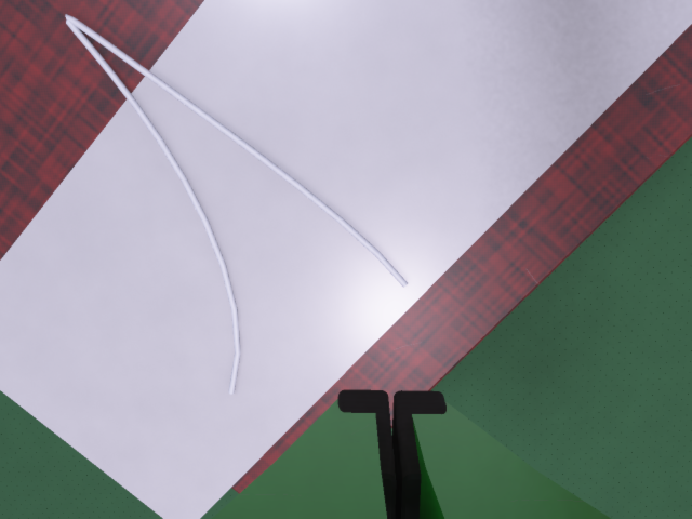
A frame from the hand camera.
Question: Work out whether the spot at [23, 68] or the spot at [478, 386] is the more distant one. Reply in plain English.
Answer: The spot at [478, 386] is deeper.

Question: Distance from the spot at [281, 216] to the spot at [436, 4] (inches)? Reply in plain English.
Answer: Estimated: 6.0 inches.

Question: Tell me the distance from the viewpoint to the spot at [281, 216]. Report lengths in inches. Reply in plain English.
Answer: 16.2 inches or so.

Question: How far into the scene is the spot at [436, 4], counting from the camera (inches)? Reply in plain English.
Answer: Approximately 14.8 inches.

